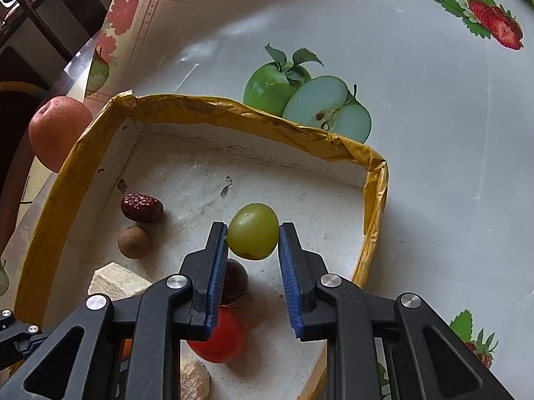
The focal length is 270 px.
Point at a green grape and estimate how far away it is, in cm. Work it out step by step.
Pixel: (252, 235)
Edges: (248, 259), (259, 203)
Span in pixels = sqrt((259 - 248)^2 + (259 - 203)^2) = 57 px
Real span ≈ 2.6 cm
Distance from the camera = focal length * real span / span in pixels = 270 * 2.6 / 57 = 12.3 cm
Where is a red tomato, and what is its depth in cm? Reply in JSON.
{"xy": [225, 344], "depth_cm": 10.6}
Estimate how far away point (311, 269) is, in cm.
8.7
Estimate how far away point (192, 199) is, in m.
0.169
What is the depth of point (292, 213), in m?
0.148
